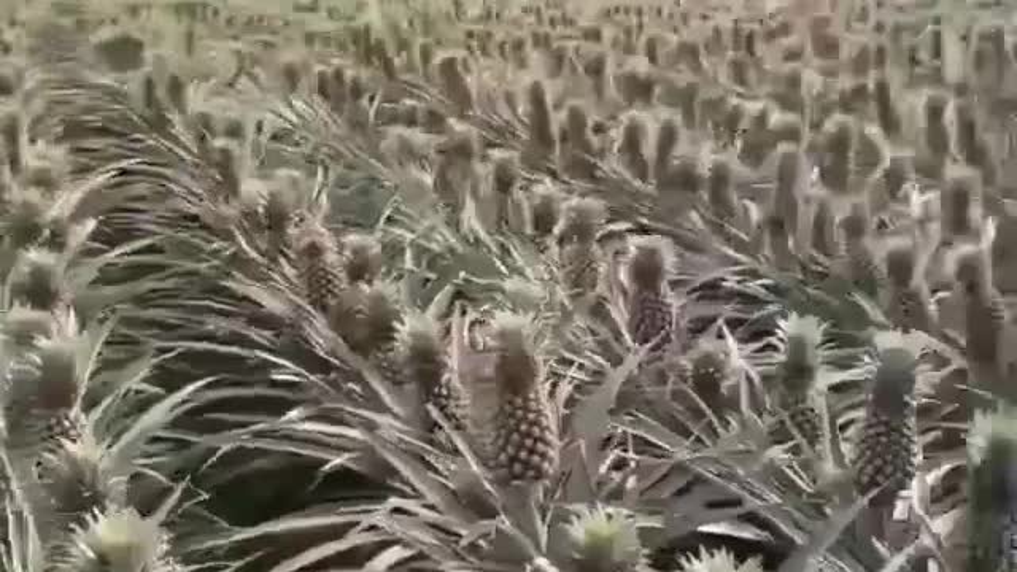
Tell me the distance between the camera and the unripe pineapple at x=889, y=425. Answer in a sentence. I'd estimate 3.16 m.
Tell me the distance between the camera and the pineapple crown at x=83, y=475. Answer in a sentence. I'd estimate 3.24 m.
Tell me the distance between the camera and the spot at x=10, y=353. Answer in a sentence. I'd estimate 4.01 m.
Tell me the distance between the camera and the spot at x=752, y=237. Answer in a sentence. I'd estimate 4.30 m.
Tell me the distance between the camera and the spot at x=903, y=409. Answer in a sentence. I'd estimate 3.16 m.
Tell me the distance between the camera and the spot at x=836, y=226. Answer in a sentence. I'd estimate 4.16 m.
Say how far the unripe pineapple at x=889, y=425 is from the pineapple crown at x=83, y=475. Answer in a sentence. It comes to 1.31 m.
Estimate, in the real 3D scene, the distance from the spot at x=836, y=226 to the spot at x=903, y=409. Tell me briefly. Around 1.05 m.
